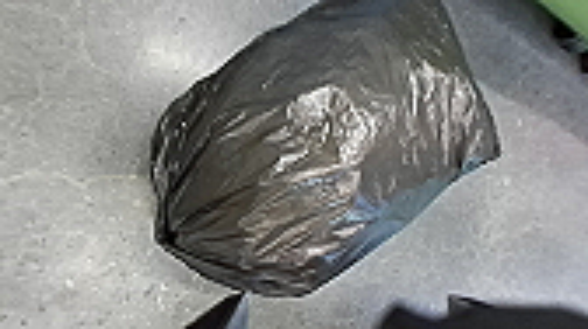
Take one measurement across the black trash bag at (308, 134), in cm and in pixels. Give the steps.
Physical size ≈ 19.3 cm
Opposite edges: (246, 47), (383, 237)
Size in pixels = sqrt((383 - 246)^2 + (237 - 47)^2) = 234 px
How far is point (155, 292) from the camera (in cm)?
40.4
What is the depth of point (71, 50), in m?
0.362
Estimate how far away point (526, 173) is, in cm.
73.8
